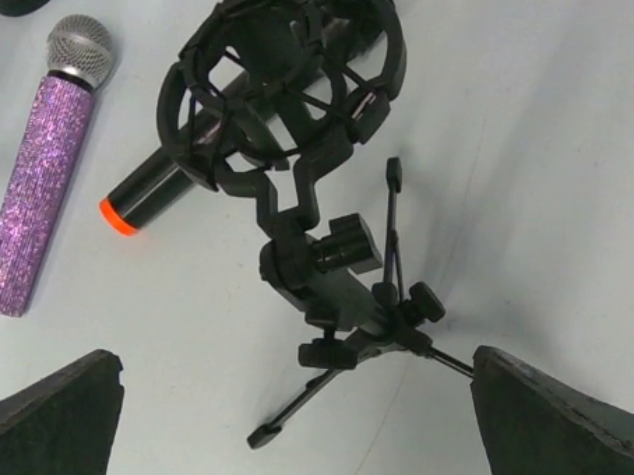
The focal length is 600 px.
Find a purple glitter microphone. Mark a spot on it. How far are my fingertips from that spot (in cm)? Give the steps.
Where the fingertips would meet: at (296, 358), depth ≈ 14.9 cm
Purple glitter microphone: at (81, 59), depth ≈ 45.5 cm
Forward = object depth − fingertip depth = 45.5 − 14.9 = 30.6 cm
Right of the fingertips ≈ -16.4 cm
Down from the fingertips ≈ -19.2 cm
Distance = √(forward² + right² + down²) = √(30.6² + (-16.4)² + (-19.2)²) = 39.7 cm
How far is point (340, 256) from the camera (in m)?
0.180
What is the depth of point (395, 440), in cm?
34.9
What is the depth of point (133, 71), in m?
0.484
